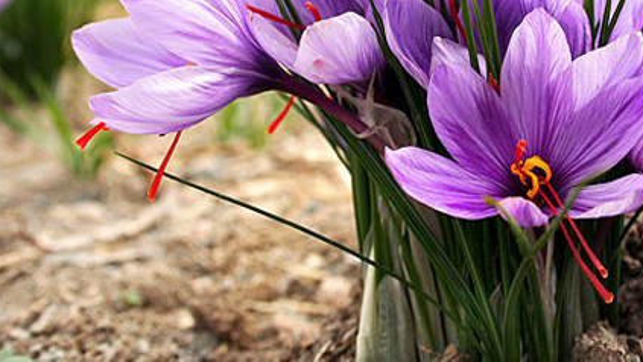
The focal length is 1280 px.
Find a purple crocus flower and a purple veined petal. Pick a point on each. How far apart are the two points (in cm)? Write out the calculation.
Purple crocus flower: at (202, 37), depth: about 24.9 cm
Purple veined petal: at (172, 99), depth: about 24.5 cm
Gap across the image: about 1.3 cm
Depth gap = 24.9 - 24.5 = 0.4 cm
Straight-line distance = sqrt(gap across the image^2 + depth gap^2) = sqrt(1.3^2 + 0.4^2) = 1.4 cm
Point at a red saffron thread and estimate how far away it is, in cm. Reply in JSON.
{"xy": [163, 166], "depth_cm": 25.7}
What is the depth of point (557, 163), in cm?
24.9
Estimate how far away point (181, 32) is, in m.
0.246
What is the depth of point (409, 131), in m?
0.266
